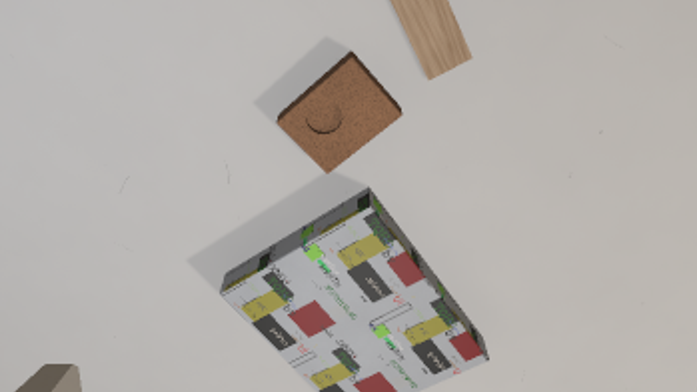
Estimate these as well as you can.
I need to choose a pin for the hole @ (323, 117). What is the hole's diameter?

roughly 1.1 inches

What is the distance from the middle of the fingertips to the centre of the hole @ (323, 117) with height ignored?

roughly 3.2 inches

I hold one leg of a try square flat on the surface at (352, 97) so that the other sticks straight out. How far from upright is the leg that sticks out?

roughly 0°

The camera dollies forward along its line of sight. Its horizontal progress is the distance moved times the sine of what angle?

roughly 29°

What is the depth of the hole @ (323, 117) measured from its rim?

roughly 0.2 inches

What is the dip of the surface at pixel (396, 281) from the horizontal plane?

roughly 0°

